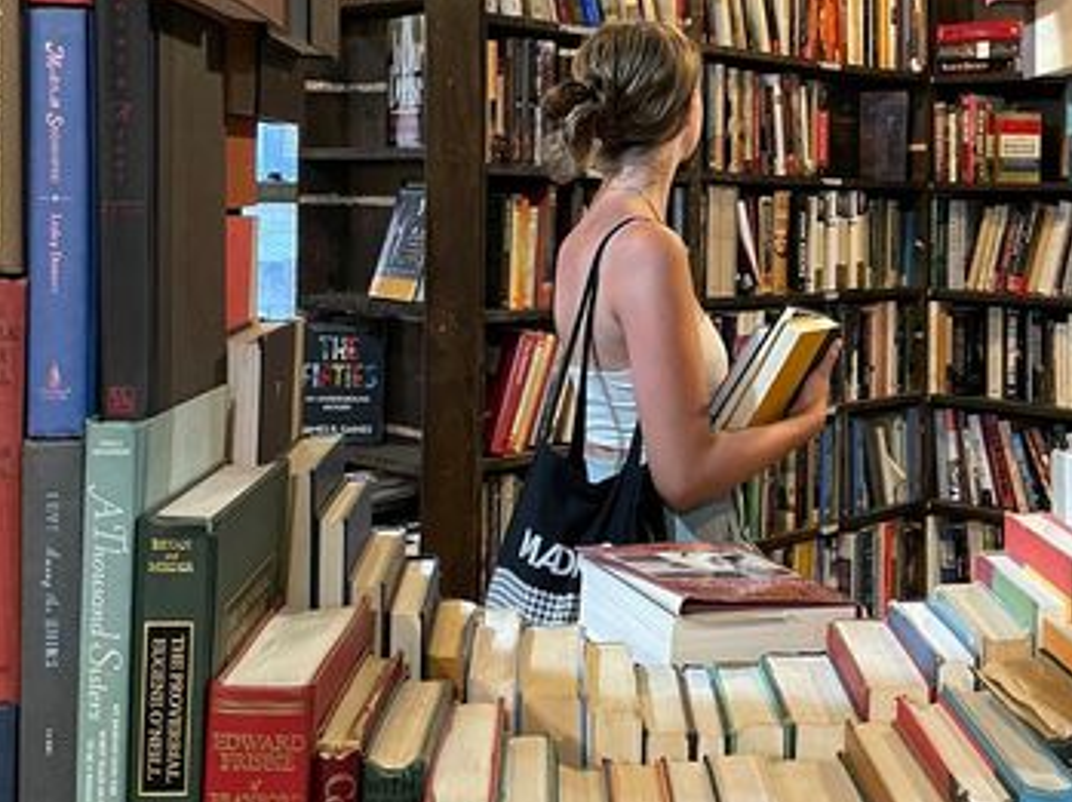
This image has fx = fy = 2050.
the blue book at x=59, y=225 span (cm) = 19.5
